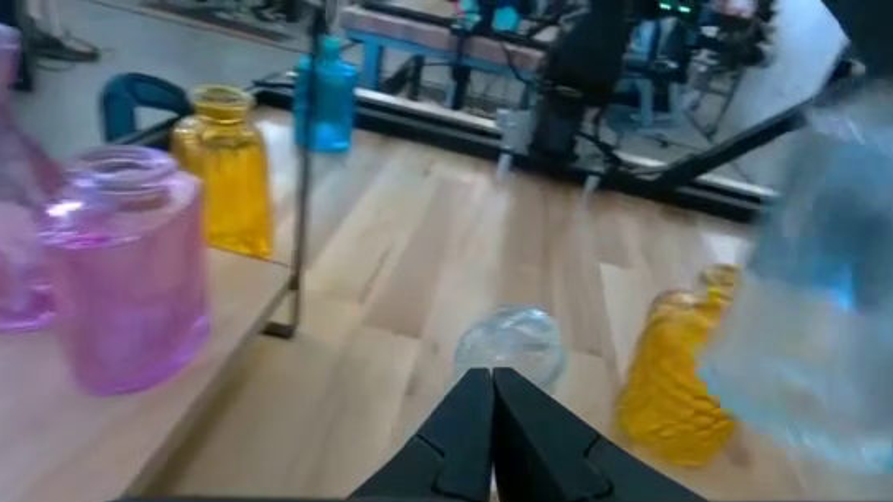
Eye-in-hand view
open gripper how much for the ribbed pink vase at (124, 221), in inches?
2.3 in
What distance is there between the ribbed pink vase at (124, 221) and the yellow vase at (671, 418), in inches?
10.3 in
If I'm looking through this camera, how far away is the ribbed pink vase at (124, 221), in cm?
17.8 cm
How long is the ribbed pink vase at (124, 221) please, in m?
0.091 m
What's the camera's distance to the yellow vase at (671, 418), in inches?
10.9 in
